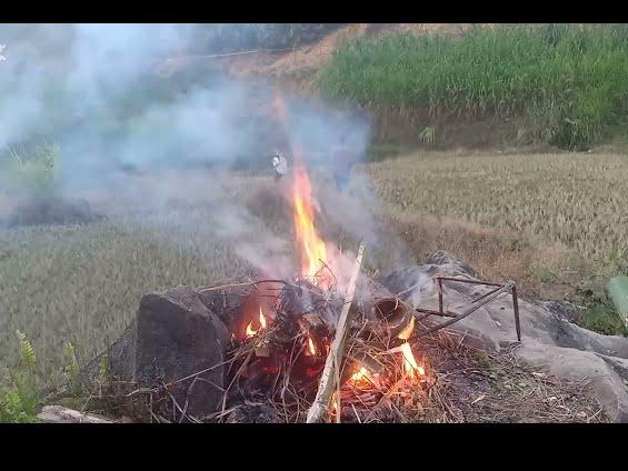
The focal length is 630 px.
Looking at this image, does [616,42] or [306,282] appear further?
[616,42]

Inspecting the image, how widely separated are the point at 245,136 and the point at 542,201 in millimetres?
2376

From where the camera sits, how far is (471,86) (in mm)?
4803

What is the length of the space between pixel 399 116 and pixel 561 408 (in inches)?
96.2

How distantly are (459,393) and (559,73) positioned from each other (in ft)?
8.91

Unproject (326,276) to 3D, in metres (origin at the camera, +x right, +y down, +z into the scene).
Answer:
(0.08, 0.25, 3.96)

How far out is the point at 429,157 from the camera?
486 cm

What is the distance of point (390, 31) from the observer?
14.5 ft

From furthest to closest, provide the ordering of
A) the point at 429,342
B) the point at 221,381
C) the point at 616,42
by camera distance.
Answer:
1. the point at 616,42
2. the point at 429,342
3. the point at 221,381

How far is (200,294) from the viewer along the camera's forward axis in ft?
11.6

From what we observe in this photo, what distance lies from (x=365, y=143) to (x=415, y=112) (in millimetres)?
468

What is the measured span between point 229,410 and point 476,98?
10.1ft

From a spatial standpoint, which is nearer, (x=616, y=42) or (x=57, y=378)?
(x=57, y=378)

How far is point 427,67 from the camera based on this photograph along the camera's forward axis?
4706mm

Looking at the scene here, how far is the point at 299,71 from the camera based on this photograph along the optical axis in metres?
4.50

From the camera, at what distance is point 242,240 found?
470cm

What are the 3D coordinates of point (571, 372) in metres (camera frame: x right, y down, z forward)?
(1.44, 0.76, 3.50)

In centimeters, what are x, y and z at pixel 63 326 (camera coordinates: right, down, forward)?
(-154, 56, 390)

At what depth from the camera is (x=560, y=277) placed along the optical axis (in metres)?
5.06

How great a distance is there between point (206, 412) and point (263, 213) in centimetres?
184

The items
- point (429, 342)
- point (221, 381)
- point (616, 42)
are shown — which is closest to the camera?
point (221, 381)

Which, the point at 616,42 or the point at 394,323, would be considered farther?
the point at 616,42

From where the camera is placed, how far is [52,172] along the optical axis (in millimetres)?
4213
